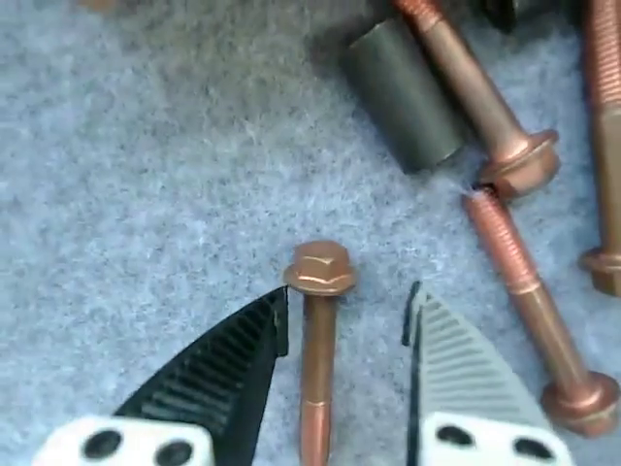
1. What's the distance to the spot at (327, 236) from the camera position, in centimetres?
Maybe 12.4 cm.
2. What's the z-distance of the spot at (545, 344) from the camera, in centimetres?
Close to 11.7 cm.
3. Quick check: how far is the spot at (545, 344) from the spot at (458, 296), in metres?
Approximately 0.025 m.
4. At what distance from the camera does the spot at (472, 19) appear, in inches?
Around 4.2 in.
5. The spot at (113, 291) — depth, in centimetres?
About 13.4 cm from the camera.
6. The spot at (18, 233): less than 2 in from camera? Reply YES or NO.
NO.
